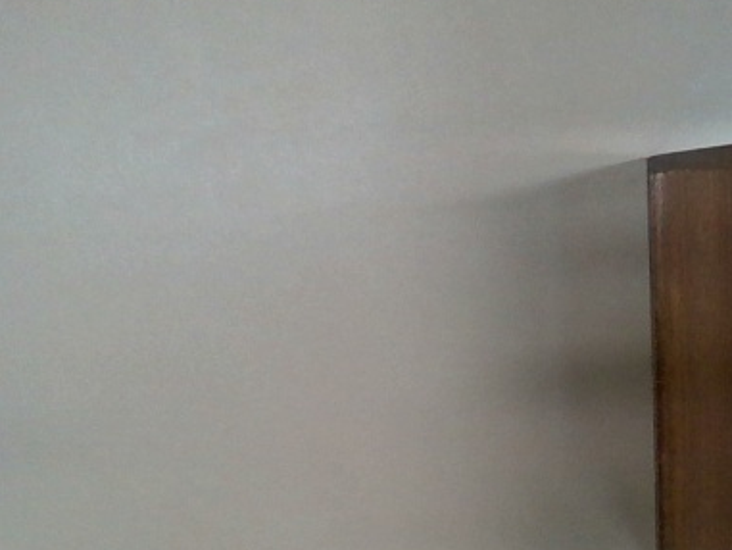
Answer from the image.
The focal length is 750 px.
**Tell me how far into the scene the spot at (586, 0) sits, measured from the camera. In centimetres, please. Just the number.**
55.3

**The spot at (498, 179) is less than 30 centimeters from camera, true? True or false?**
False

**How much further from the camera does the spot at (246, 64) appear to be than the spot at (671, 302) in centimetres? Just the number.**
7.9

**Roughly how much farther back than the spot at (665, 225) is the spot at (62, 381) in centimetres? Just the number.**
11.6

